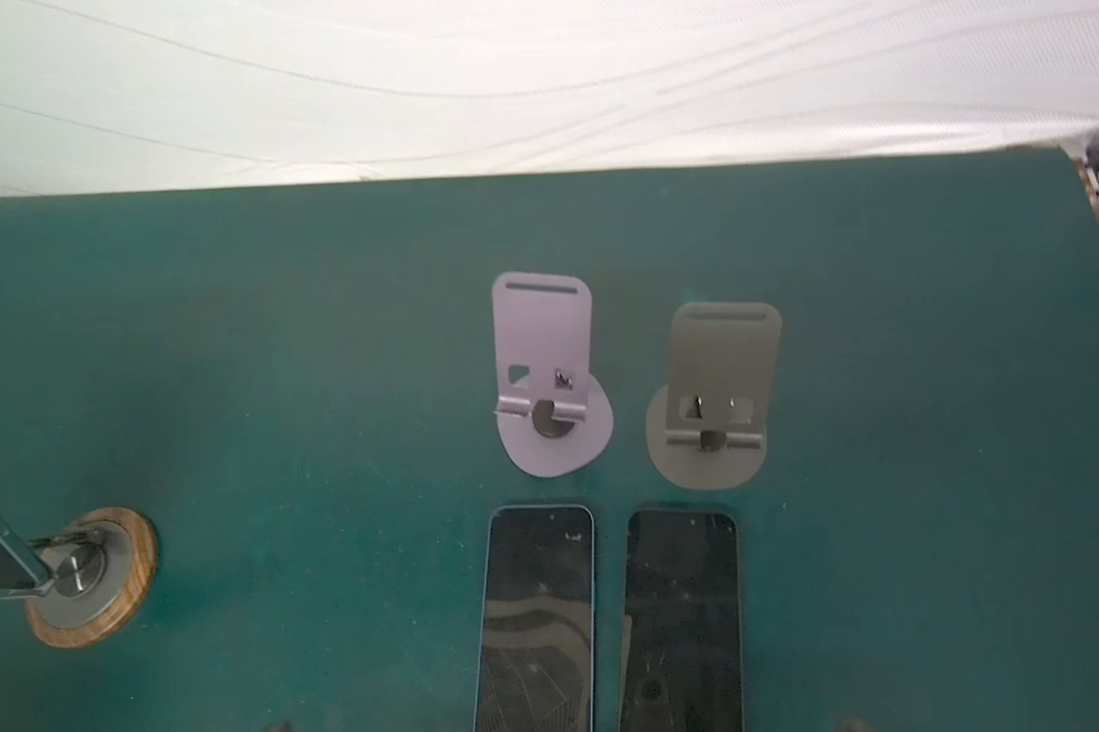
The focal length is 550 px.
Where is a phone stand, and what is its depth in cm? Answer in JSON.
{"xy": [706, 419], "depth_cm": 33.6}
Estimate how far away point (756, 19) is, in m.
0.409
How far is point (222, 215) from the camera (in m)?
0.544
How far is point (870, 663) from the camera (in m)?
0.325
